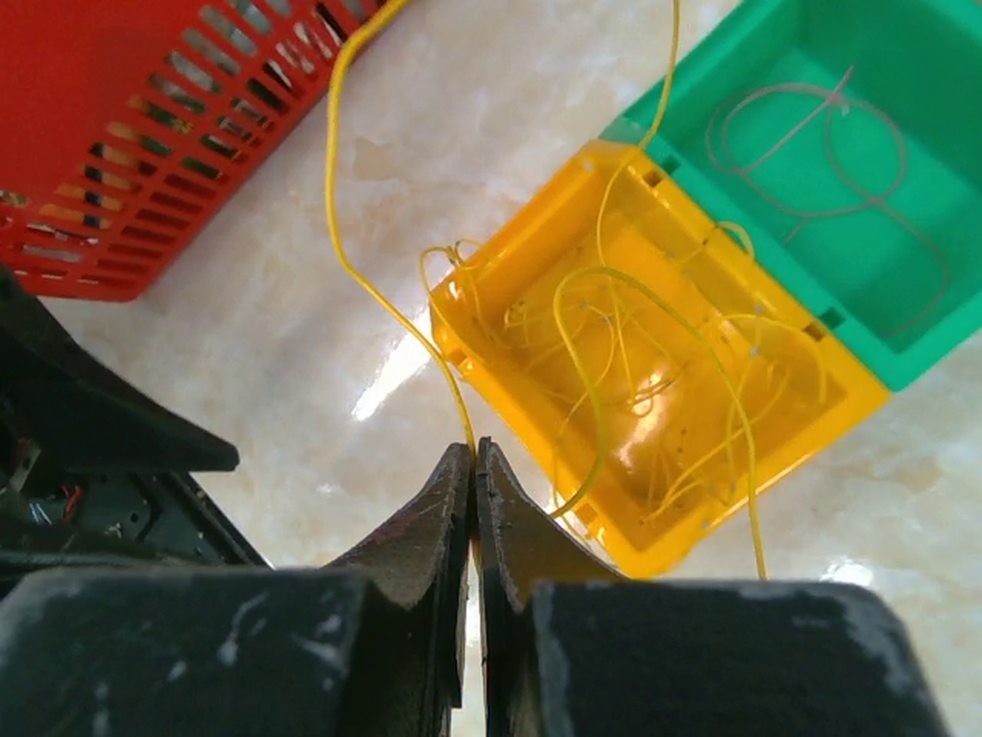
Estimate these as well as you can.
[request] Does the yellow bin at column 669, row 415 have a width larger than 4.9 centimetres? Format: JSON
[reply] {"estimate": true}
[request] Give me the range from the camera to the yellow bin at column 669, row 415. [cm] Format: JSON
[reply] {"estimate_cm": 31.1}
